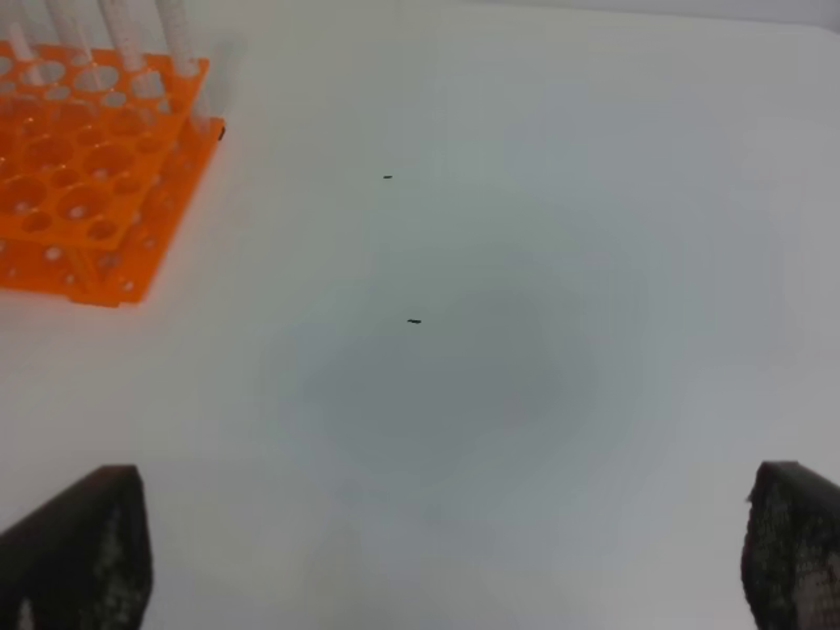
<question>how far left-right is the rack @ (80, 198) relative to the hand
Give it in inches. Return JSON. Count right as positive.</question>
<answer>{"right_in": -7.7}</answer>
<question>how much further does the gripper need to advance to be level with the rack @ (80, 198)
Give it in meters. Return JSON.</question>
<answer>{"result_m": 0.348}</answer>
